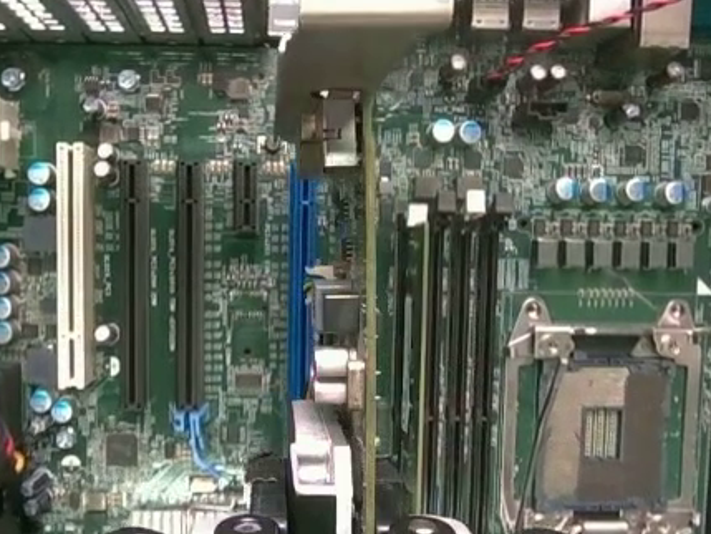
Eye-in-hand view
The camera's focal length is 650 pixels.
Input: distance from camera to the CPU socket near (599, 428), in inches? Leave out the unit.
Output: 9.8
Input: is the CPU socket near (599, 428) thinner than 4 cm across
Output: no
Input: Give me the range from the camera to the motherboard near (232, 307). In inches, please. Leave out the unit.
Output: 9.6
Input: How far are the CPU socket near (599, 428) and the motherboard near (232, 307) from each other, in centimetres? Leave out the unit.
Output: 14.7
